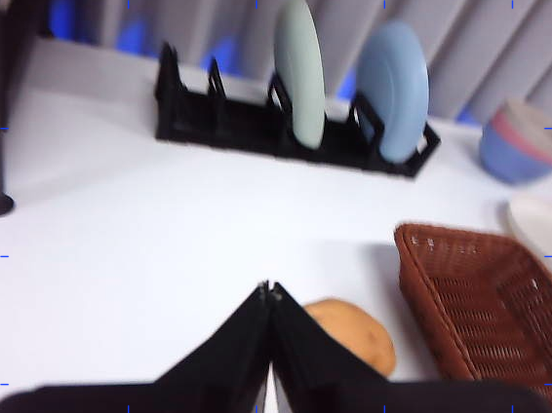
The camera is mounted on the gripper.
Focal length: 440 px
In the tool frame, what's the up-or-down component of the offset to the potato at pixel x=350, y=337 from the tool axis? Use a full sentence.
In the eye-in-hand camera, the up/down gap between the gripper's aim and the potato at pixel x=350, y=337 is 5.7 inches down.

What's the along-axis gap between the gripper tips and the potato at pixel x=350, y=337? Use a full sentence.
The approach depth from the fingertips to the potato at pixel x=350, y=337 is about 6.8 inches.

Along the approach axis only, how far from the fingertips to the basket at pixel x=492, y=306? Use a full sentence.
The basket at pixel x=492, y=306 lies ahead of the gripper tips, along the gripper axis, by 11.8 inches.

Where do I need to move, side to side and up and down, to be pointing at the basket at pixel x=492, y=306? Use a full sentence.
To center the basket at pixel x=492, y=306 on the tool axis, the gripper moves 9.5 inches right and 7.8 inches down.

